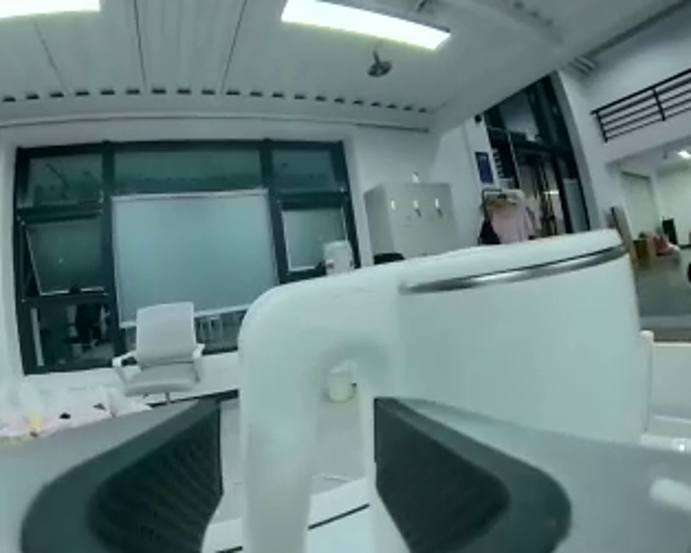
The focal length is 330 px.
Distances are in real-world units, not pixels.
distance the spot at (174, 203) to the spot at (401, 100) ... 2.8 metres.
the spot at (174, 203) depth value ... 2.9 metres.
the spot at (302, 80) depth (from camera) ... 2.8 metres.
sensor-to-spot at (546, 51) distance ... 2.5 metres.
